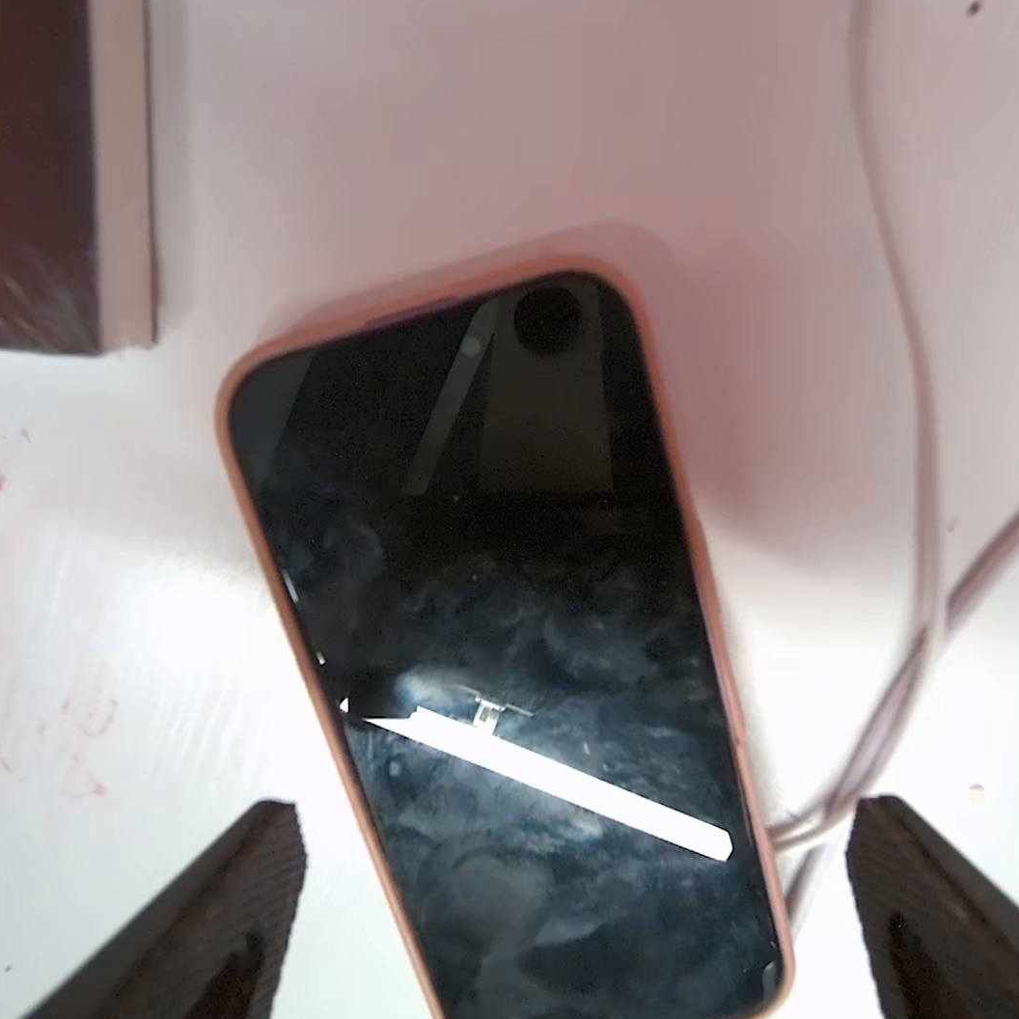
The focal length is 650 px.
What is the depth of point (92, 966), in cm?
6.5
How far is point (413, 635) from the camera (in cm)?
11.7
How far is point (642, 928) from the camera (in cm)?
13.3
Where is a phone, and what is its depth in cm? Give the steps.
Position in the image: (451, 452)
Endpoints: (326, 731), (716, 622)
Size in the image = √((716 − 326)² + (731 − 622)²) = 405 px
Real size ≈ 7.4 cm
Depth = focal length × real size / size in the image = 650 × 7.4 / 405 = 11.9 cm
